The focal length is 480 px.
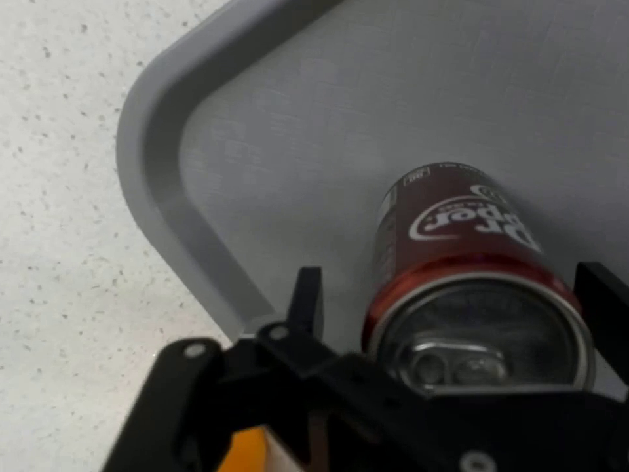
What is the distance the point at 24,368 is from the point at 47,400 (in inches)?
0.90

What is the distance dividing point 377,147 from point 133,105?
9.8 cm

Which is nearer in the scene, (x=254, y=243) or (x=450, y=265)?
(x=450, y=265)

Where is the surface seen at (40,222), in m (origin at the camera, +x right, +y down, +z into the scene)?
(-0.131, -0.006, 0.244)

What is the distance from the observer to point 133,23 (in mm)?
202

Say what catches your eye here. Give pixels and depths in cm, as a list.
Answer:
- grey tray [303, 130]: 20.5 cm
- red can [459, 253]: 11.9 cm
- counter [34, 229]: 24.6 cm

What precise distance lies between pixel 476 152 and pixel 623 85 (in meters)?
0.06

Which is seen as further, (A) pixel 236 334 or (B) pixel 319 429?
(A) pixel 236 334

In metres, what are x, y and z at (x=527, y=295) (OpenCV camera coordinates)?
(0.052, 0.015, 0.114)

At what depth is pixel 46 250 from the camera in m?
0.25

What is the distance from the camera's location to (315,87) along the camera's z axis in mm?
197

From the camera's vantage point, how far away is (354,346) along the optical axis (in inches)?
9.40

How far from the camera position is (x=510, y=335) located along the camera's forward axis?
0.12 metres

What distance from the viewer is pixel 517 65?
7.14 inches

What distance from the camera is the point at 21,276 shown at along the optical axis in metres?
0.26

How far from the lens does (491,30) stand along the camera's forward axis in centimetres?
17.9

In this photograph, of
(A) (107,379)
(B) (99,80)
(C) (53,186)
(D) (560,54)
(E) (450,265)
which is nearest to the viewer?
(E) (450,265)

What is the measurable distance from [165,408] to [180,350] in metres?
0.02
